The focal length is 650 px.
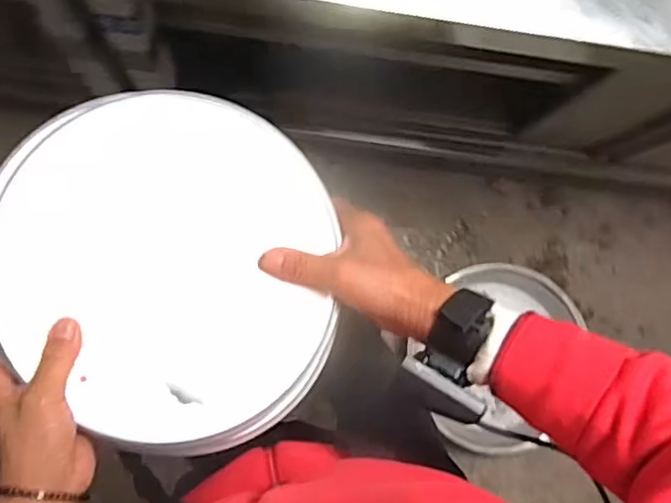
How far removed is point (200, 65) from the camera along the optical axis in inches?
45.09

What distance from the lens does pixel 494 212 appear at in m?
1.456

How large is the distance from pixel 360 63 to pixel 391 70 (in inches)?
2.38

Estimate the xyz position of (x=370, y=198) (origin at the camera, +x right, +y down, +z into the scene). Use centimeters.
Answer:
(7.5, -11.4, 140.3)

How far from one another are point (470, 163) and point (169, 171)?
1048 millimetres

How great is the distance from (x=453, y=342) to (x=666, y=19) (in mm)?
468

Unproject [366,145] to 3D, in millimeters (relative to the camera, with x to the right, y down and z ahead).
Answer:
(64, -221, 1349)

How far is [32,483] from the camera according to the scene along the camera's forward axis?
0.409 meters

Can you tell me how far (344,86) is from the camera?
126.2 cm

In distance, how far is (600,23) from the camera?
0.678m

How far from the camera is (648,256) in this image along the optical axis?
1.481 meters

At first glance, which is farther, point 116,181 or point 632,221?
point 632,221

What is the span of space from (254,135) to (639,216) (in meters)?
1.216

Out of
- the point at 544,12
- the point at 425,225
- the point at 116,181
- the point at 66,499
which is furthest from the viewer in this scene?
the point at 425,225

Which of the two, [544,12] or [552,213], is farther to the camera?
[552,213]

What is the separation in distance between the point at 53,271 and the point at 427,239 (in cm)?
106.1

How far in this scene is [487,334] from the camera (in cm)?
44.4

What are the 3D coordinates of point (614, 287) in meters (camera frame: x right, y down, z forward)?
(0.623, 0.080, 1.474)

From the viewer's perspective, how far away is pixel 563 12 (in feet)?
2.224

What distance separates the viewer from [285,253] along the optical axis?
0.478 metres

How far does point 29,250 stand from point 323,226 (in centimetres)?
21.4

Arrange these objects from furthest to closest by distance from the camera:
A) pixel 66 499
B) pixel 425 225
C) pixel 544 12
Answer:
pixel 425 225, pixel 544 12, pixel 66 499
